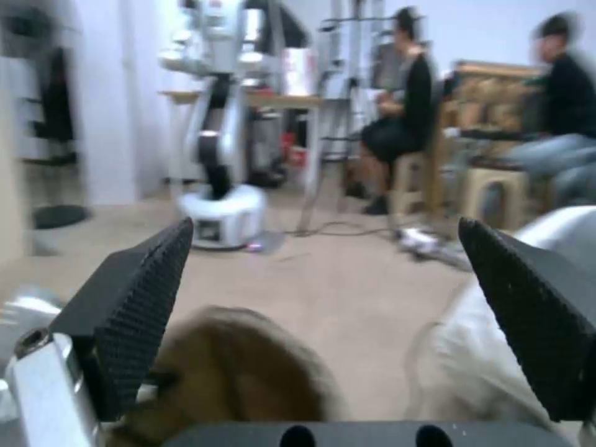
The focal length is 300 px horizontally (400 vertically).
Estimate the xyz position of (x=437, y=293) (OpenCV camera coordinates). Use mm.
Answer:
(669, 264, 1454)

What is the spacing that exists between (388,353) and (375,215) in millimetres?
1406

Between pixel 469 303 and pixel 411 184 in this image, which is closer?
pixel 469 303

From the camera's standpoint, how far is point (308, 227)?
84.21 inches

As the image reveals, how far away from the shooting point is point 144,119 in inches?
97.56

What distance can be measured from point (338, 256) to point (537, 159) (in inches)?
53.19

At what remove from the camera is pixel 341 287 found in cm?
148.5

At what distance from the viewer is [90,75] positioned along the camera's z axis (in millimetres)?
2085

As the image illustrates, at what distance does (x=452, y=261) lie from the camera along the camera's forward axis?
1.728m

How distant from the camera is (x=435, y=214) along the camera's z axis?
246.7cm

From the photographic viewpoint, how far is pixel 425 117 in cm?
224.2

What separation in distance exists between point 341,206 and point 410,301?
1267 millimetres

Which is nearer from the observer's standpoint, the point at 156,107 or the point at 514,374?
the point at 514,374

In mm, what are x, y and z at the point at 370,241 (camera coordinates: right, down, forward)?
(466, 101, 1968)

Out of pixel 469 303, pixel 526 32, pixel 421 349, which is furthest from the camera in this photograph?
pixel 526 32

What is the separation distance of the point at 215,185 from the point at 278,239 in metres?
0.461

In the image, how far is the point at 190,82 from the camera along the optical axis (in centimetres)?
262.2

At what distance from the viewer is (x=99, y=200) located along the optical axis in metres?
2.294

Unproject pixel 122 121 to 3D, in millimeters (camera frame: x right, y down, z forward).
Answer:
(-1281, -539, 2191)

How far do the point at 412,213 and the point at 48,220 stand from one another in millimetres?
2592

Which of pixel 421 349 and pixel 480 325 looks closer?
pixel 480 325

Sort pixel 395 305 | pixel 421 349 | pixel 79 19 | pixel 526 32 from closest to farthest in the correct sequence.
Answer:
pixel 421 349, pixel 395 305, pixel 79 19, pixel 526 32

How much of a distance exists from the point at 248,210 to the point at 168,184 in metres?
1.443
